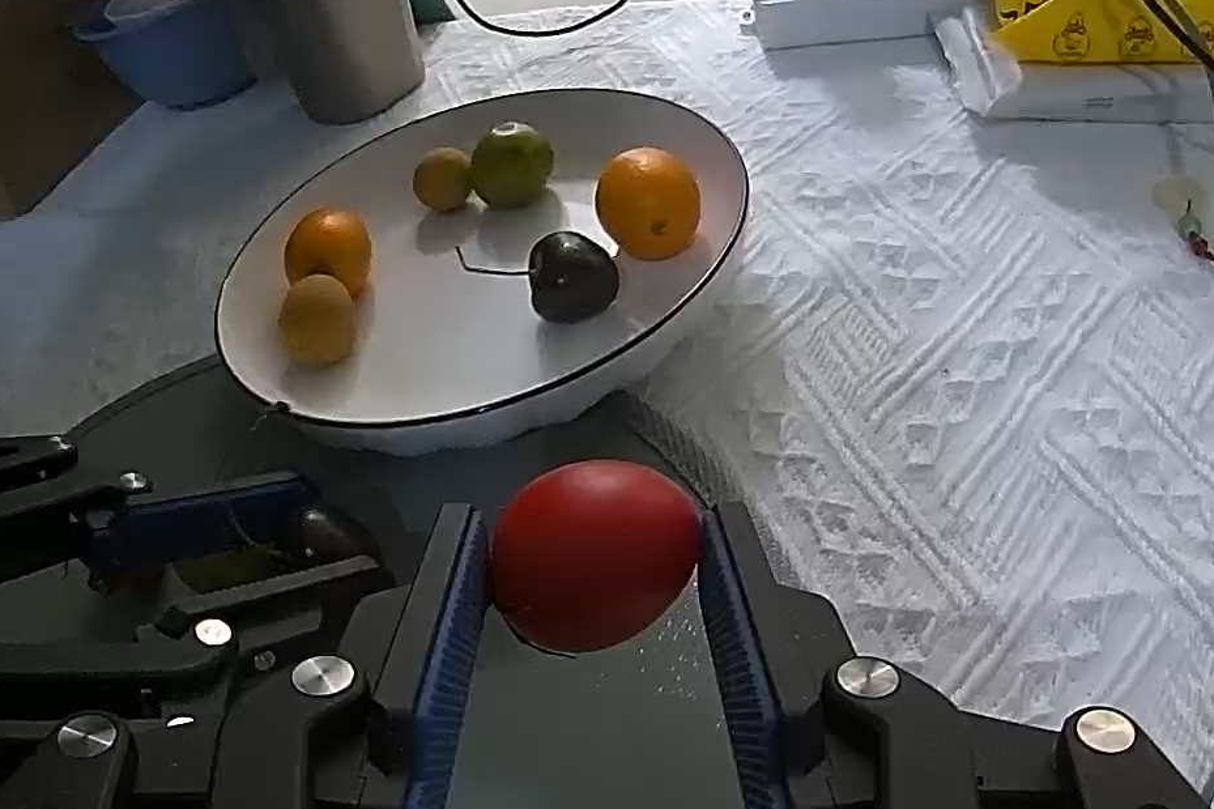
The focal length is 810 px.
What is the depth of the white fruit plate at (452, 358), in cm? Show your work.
Real size ≈ 17.0 cm
Edge pixels: (222, 357), (747, 186)
Size in pixels = √((747 − 222)² + (357 − 186)²) = 552 px
Distance from the camera = focal length × real size / size in pixels = 810 × 17.0 / 552 = 24.9 cm
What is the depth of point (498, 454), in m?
0.22
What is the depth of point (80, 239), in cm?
38.7
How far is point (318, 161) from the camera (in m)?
0.39
